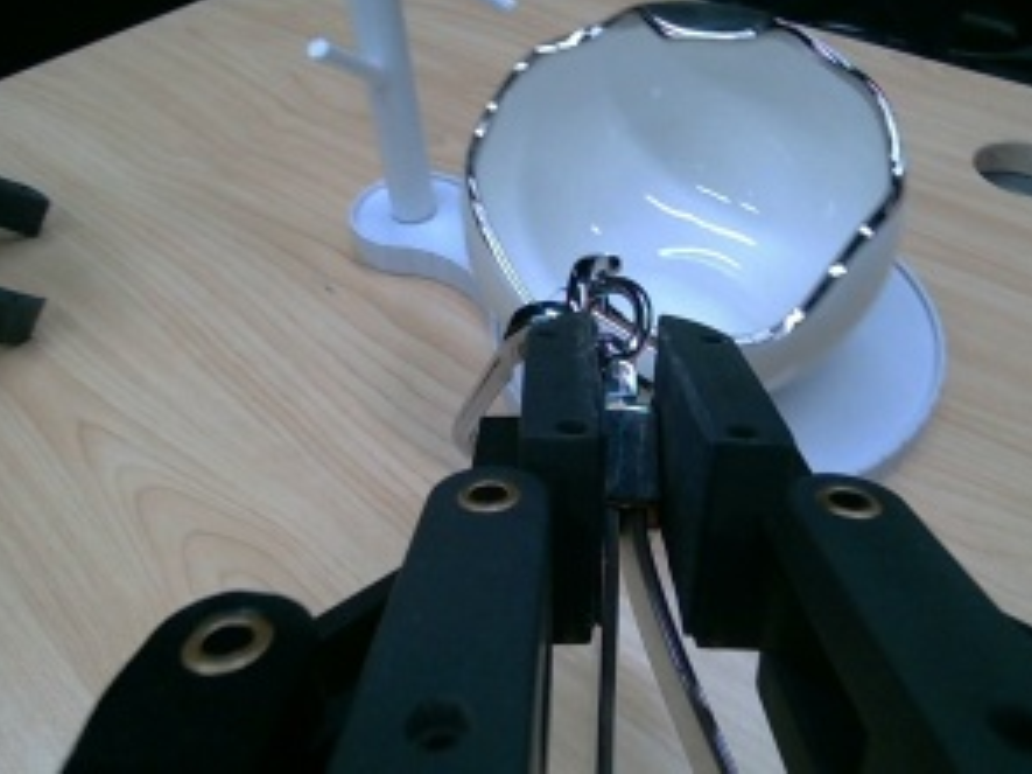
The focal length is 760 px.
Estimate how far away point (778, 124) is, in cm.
26.8
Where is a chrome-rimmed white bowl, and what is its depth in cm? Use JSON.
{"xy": [683, 145], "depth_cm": 28.8}
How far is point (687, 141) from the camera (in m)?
0.287
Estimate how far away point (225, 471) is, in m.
0.269
